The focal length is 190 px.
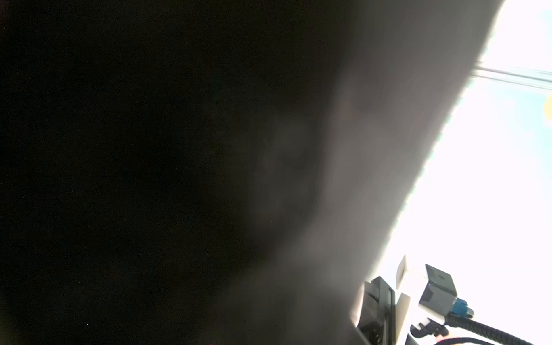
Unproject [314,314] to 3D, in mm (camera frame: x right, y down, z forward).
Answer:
(12, 47, 66)

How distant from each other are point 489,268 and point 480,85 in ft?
1.676

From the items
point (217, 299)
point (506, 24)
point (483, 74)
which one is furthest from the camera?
point (483, 74)

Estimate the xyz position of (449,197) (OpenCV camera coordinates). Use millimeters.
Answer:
(529, 87, 595)

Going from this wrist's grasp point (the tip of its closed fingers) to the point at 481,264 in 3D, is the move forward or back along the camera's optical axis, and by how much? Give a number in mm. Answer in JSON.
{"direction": "forward", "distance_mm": 446}

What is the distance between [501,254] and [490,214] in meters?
0.101

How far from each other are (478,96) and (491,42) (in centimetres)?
14.5

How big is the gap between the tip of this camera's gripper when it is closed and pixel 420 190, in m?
0.711

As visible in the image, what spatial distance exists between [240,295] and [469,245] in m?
0.780

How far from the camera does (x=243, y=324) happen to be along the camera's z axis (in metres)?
0.056

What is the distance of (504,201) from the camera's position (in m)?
0.537

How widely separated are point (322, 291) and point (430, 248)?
72.3 cm

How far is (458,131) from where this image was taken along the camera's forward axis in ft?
1.998

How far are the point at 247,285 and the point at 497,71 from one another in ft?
2.919

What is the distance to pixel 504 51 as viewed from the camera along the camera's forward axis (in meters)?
0.523

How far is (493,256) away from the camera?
0.532 m

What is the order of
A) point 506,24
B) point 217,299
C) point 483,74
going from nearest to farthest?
point 217,299, point 506,24, point 483,74

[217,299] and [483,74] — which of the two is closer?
[217,299]

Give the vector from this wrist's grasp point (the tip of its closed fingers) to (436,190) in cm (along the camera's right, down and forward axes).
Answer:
(50.2, 1.7, 51.8)

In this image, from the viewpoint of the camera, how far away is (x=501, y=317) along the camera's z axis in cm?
50.9

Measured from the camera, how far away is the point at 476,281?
0.541m

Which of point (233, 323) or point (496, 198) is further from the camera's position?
point (496, 198)

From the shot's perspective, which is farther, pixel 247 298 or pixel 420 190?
pixel 420 190

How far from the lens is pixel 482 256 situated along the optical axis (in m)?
0.543

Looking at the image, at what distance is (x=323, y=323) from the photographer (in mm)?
63

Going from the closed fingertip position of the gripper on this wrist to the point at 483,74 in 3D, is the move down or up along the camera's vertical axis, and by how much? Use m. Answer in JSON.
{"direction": "up", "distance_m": 0.318}

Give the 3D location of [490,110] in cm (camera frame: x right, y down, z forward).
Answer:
(63.9, -16.0, 58.1)
